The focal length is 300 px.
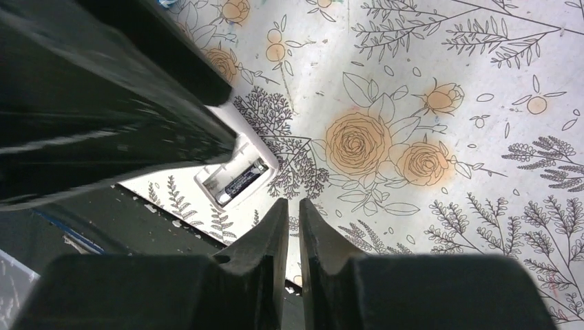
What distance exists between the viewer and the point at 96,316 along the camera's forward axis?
30 millimetres

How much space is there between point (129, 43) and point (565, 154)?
0.208 metres

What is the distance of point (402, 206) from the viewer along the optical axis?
0.607 ft

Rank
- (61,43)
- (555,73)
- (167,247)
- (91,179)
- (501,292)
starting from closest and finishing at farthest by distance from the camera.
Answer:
1. (501,292)
2. (61,43)
3. (91,179)
4. (555,73)
5. (167,247)

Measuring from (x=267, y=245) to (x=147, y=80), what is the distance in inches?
2.33

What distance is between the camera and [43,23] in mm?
61

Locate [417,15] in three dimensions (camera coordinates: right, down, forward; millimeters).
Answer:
(69, -86, 166)

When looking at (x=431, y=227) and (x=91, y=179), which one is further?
(x=431, y=227)

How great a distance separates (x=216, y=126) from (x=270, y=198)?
10.2 centimetres

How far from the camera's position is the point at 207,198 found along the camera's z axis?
0.219 meters

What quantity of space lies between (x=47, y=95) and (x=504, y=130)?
0.203m

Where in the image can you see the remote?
[237, 155]

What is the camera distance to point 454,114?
6.67 inches

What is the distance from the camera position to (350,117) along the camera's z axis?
18.4 cm

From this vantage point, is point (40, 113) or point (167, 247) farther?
point (167, 247)

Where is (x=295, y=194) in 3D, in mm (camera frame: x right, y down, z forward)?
(1, 17, 201)

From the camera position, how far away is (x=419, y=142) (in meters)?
0.177

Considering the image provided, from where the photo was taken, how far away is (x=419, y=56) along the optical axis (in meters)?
0.169
